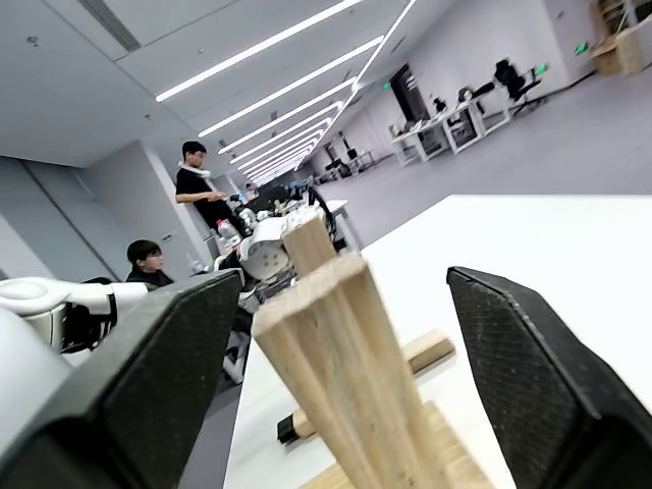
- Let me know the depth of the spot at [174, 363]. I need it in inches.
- 2.5 in.
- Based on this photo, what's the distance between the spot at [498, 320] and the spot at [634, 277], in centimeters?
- 38.2 cm.
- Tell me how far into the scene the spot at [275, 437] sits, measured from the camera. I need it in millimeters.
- 410 mm.
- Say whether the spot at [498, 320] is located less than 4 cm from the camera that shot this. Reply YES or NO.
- NO.
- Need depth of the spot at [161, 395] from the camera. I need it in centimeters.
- 6.1 cm.
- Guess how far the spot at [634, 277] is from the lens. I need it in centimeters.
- 33.0 cm.
